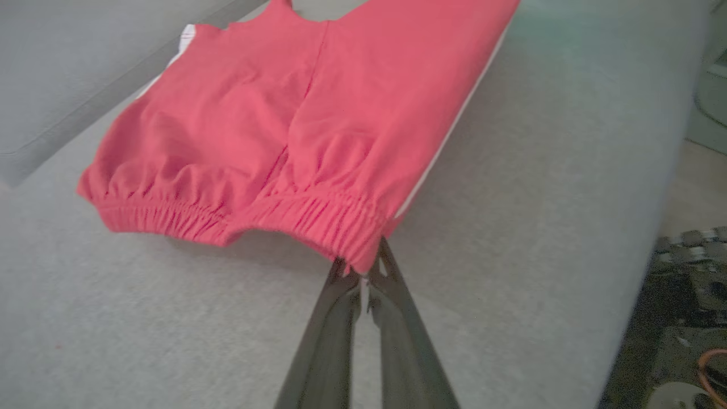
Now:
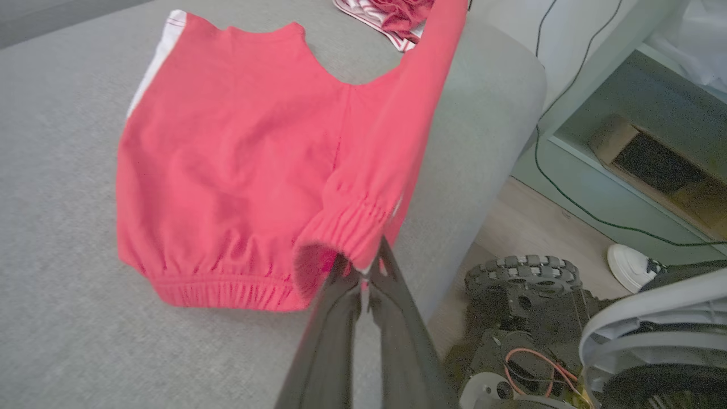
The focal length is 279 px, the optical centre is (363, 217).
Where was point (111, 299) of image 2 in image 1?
[286, 349]
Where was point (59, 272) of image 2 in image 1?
[231, 321]
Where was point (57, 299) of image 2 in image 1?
[234, 352]
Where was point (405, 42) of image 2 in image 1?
out of view
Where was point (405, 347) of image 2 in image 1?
on the gripper
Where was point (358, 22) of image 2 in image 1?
out of view
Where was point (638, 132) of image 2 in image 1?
out of view
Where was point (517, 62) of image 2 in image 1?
out of view
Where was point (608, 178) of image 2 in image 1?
out of view
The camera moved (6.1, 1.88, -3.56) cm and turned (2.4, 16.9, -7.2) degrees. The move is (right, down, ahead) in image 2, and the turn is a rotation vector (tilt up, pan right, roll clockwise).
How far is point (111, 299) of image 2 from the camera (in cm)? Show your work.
Same point in image 1: (286, 349)
Lens distortion: too large to triangulate
Depth ≈ 16.0 cm
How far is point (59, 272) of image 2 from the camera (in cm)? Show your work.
Same point in image 1: (231, 321)
Lens distortion: too large to triangulate
Depth ≈ 15.9 cm
